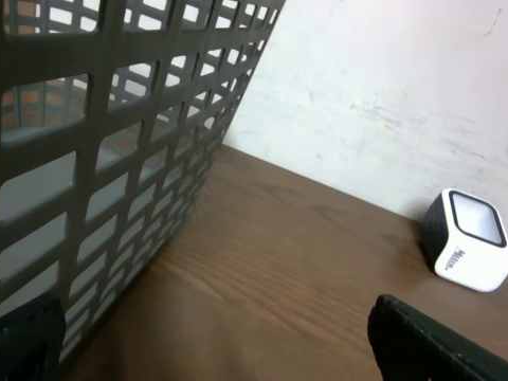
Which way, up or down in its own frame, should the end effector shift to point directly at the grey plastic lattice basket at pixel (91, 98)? Shift up.
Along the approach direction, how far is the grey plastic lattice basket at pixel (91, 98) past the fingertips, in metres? Estimated 0.021 m.
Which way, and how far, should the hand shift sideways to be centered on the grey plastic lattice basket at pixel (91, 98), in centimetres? Something like 3.2 cm to the left.
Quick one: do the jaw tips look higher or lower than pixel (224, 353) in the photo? In the photo, the jaw tips appear higher than pixel (224, 353).
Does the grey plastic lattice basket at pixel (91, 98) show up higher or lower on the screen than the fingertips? In the picture, the grey plastic lattice basket at pixel (91, 98) appears higher than the fingertips.
